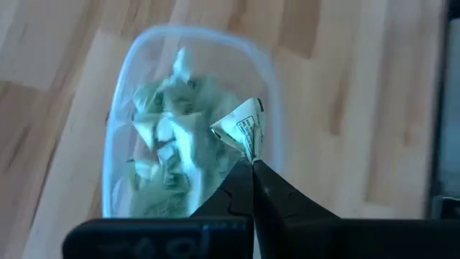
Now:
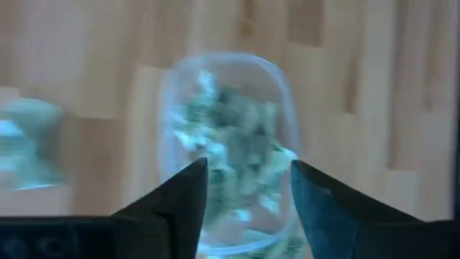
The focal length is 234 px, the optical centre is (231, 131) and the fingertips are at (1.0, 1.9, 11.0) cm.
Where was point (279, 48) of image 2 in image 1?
[269, 48]
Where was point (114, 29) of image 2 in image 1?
out of view
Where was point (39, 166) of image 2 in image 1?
out of view
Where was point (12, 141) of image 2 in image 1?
out of view
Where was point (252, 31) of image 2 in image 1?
[242, 27]
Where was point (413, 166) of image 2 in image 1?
[389, 203]
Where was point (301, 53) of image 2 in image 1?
[291, 59]
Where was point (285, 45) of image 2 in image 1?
[276, 46]
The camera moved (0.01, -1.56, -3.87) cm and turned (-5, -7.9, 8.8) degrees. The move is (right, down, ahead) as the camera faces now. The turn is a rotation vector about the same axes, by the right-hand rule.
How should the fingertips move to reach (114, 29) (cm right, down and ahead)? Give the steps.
In image 1: out of view, so can't triangulate
Estimated depth ~ 19.6 cm
Right of the camera ~ -10.0 cm
Down from the camera ~ -8.7 cm
Offset = (right, down, depth) - fingertips = (-10.0, -8.7, 19.6) - (1.0, 1.9, 11.0) = (-11.0, -10.6, 8.6) cm
Would the fingertips close on that exact spot? no
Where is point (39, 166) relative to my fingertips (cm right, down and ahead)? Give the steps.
In image 1: out of view, so can't triangulate
Estimated depth ~ 18.0 cm
Right of the camera ~ -15.1 cm
Down from the camera ~ 2.7 cm
Offset = (right, down, depth) - fingertips = (-15.1, 2.7, 18.0) - (1.0, 1.9, 11.0) = (-16.1, 0.8, 7.0) cm
Would the fingertips close on that exact spot? no
